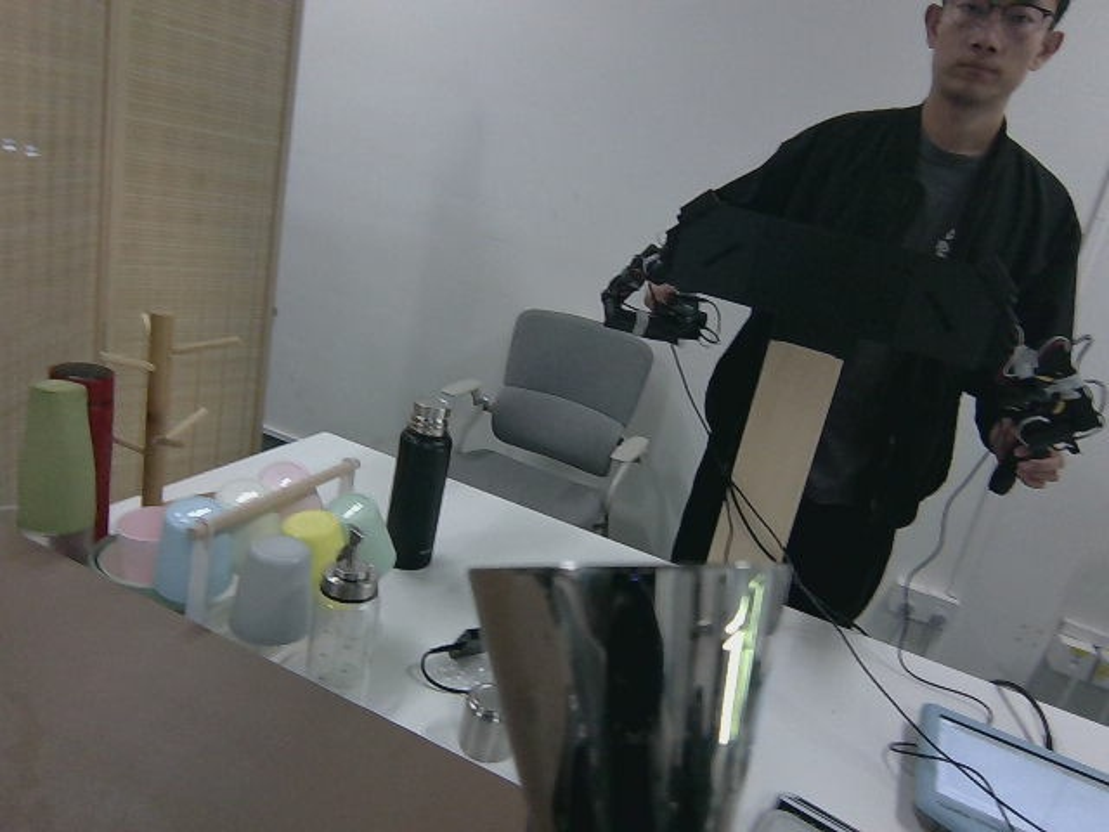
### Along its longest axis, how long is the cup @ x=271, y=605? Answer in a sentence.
I'd guess 3.9 inches.

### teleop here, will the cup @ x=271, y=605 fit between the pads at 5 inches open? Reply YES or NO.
YES.

